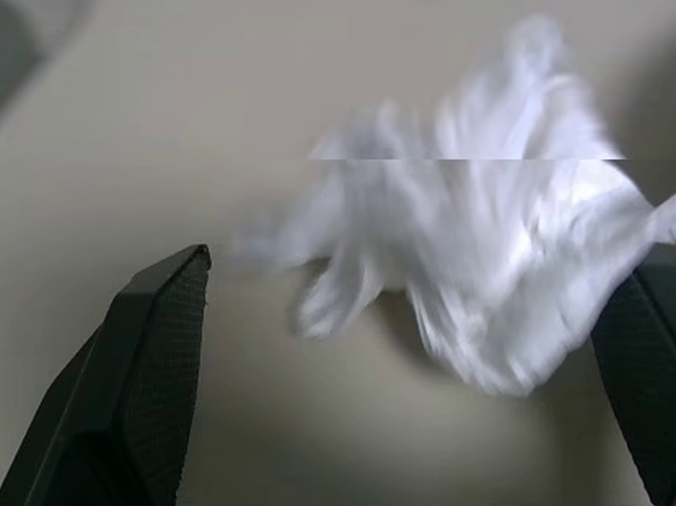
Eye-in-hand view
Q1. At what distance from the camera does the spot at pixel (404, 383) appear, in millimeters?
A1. 126 millimeters

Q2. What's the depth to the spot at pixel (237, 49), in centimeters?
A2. 17 centimeters

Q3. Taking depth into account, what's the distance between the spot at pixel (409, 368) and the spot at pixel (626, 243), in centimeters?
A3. 5 centimeters

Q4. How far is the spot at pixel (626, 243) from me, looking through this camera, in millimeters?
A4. 99 millimeters

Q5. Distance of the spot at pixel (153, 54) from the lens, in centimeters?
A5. 17 centimeters

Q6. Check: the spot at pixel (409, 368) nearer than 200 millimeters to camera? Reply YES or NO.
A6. YES

